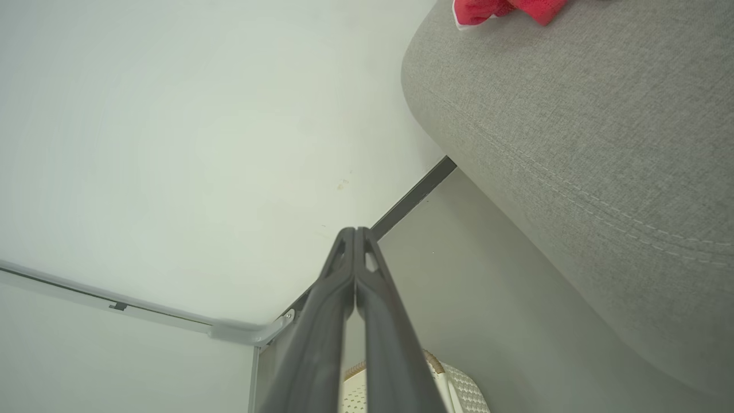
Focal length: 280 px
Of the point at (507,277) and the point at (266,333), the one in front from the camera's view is the point at (507,277).
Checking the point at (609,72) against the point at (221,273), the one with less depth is the point at (609,72).
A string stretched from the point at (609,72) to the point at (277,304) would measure 989 mm.
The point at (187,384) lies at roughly 781 mm from the camera.
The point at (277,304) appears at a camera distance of 967 mm.
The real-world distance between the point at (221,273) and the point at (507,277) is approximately 747 mm.
